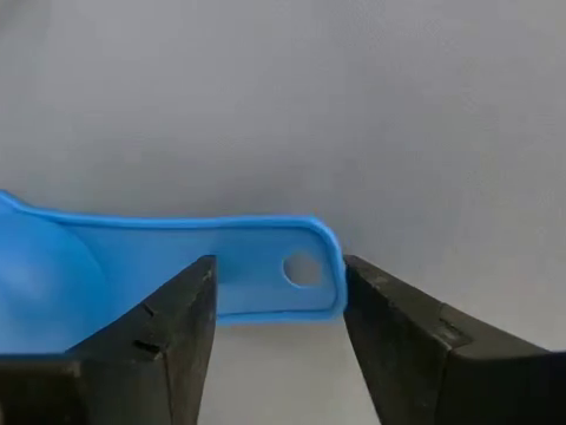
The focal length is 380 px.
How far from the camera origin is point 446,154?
10.8 centimetres

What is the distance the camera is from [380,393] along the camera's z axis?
0.275 ft

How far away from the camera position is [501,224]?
0.11 meters

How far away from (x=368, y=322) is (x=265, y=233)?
0.04 m

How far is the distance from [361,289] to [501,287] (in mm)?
52

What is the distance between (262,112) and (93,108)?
5.1 cm

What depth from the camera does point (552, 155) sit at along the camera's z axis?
10.7 cm

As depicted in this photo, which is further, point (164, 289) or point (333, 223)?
point (333, 223)

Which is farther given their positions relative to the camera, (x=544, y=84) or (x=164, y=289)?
(x=544, y=84)

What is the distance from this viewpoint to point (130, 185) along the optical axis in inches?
4.56

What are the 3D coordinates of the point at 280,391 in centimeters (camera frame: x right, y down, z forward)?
(-0.1, 6.0, 12.8)

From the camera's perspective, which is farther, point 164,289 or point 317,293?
point 317,293

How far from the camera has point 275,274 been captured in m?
0.12

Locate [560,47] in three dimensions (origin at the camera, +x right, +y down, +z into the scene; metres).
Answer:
(0.069, -0.041, 0.101)

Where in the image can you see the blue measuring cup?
(6,283)

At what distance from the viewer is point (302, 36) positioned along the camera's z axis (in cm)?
10.3

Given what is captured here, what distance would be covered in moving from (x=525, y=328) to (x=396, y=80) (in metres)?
0.08

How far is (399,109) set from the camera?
0.11 m
